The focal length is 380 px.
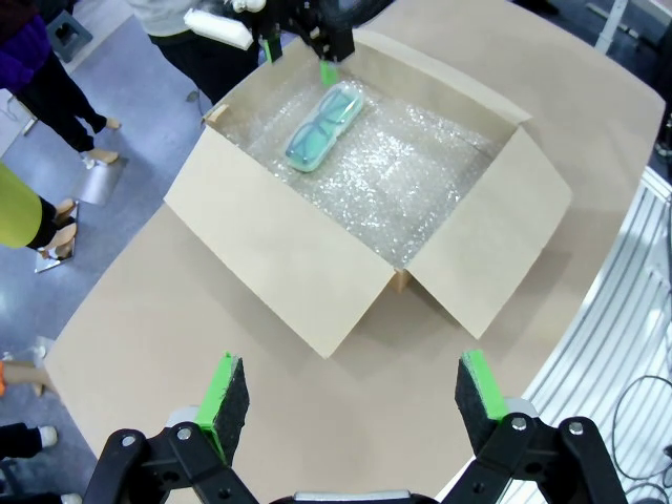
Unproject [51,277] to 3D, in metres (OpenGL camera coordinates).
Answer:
(-1.533, -0.108, -1.659)

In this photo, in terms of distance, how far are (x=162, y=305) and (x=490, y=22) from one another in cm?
81.9

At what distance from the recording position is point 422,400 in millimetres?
444

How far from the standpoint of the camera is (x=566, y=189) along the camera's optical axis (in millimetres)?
440

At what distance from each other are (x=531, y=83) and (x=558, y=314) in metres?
0.42

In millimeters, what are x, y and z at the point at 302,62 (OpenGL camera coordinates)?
(-54, 324, -575)

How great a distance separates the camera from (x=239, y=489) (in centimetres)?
7.4

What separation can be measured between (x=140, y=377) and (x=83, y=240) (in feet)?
5.27

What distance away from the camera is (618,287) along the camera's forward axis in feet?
1.90

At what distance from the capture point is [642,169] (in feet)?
1.63

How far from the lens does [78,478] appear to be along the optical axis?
1.31m

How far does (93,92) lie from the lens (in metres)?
2.13

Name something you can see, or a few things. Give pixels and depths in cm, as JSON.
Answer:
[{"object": "case", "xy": [323, 128], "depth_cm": 55.8}, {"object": "box", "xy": [316, 285], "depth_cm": 43.0}]

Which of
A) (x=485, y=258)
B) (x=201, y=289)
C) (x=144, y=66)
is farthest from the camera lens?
(x=144, y=66)

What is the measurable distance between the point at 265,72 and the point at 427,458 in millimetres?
594

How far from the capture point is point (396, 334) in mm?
476

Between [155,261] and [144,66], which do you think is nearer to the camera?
[155,261]

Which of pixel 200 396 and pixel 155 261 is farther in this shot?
pixel 155 261
